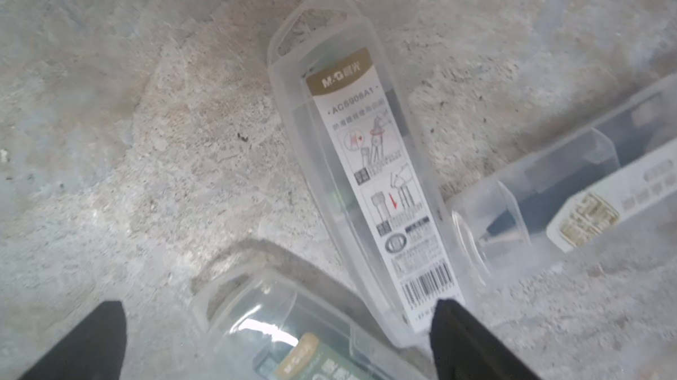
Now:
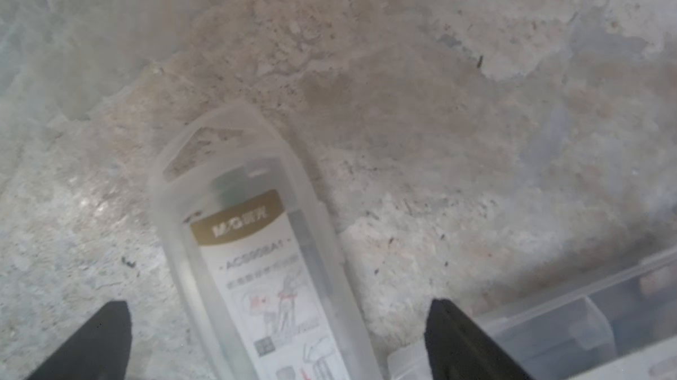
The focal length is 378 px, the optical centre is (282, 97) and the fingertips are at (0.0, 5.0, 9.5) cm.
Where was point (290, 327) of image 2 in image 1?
[380, 158]
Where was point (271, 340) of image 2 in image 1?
[367, 170]
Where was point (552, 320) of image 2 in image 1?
[569, 152]
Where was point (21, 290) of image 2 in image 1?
[160, 168]
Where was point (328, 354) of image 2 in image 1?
[409, 180]
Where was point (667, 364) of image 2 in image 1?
[657, 170]
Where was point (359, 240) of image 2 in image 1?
[418, 105]
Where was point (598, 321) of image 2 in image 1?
[604, 142]
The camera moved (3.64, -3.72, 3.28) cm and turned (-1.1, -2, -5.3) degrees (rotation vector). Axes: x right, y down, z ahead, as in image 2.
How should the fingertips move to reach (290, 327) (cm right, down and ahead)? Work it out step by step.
Match in image 1: (380, 158)
Lens distortion: small
Without the rotation = (380, 158) rotated by (1.1, 2, 5.3) degrees = (388, 161)
Shift in y = 161 - 327 = -166 px
Pixels from centre = 161 - 97 = 64 px
Depth = (focal length × move down - pixels from centre × move ahead) / shift = (378 × (-3.72) - 64 × 3.28) / (-166) = (-1406.16 - 209.92) / (-166) = -1616.08 / (-166) = 9.7 cm
Right of the camera ≈ 0.2 cm
Down from the camera ≈ 5.5 cm
From the fingertips = (right, down, depth) - fingertips = (0.2, 5.5, 9.7) - (0.0, 5.0, 9.5) = (0.2, 0.5, 0.2) cm
Would the fingertips close on that exact spot? yes
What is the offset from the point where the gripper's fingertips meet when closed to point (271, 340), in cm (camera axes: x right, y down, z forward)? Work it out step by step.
Match in image 1: (367, 170)
Lens distortion: small
Without the rotation = (367, 170) rotated by (1.1, 2, 5.3) degrees = (374, 171)
Shift in y = 171 - 340 = -169 px
Pixels from centre = 171 - 97 = 74 px
Depth = (focal length × move down - pixels from centre × move ahead) / shift = (378 × (-3.72) - 74 × 3.28) / (-169) = (-1406.16 - 242.72) / (-169) = -1648.88 / (-169) = 9.8 cm
Right of the camera ≈ -0.2 cm
Down from the camera ≈ 5.9 cm
From the fingertips = (right, down, depth) - fingertips = (-0.2, 5.9, 9.8) - (0.0, 5.0, 9.5) = (-0.2, 0.9, 0.3) cm
Would the fingertips close on that exact spot? yes
